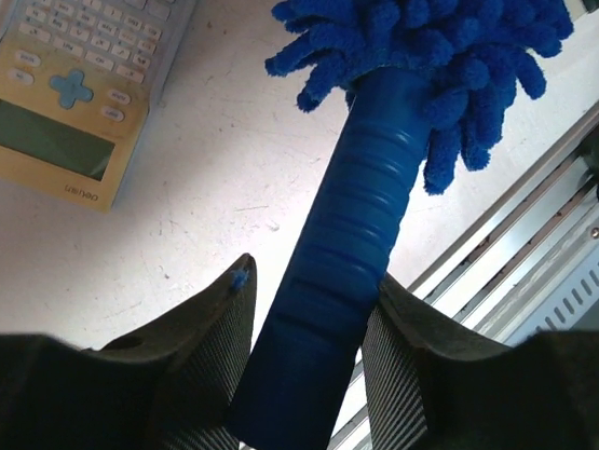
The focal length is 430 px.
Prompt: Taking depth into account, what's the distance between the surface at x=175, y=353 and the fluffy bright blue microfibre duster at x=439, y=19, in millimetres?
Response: Estimated: 113 mm.

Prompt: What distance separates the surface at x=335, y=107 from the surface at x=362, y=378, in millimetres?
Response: Close to 193 mm.

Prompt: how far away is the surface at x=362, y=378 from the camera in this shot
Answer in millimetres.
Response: Roughly 310 mm from the viewpoint.

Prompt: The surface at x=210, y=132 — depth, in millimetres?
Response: I'd say 260 mm.

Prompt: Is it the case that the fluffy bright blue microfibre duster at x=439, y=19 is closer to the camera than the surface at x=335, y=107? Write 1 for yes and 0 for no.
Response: 1

